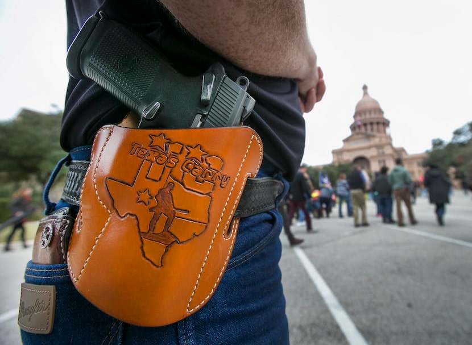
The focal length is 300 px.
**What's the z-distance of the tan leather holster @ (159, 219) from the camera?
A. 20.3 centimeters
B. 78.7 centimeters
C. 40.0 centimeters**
A.

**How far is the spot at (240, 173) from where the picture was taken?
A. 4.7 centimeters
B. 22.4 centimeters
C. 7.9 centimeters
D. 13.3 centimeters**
B.

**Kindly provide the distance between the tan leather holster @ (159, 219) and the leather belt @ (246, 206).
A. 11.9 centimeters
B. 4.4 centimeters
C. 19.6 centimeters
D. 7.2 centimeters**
D.

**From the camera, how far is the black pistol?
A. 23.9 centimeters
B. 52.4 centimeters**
A.

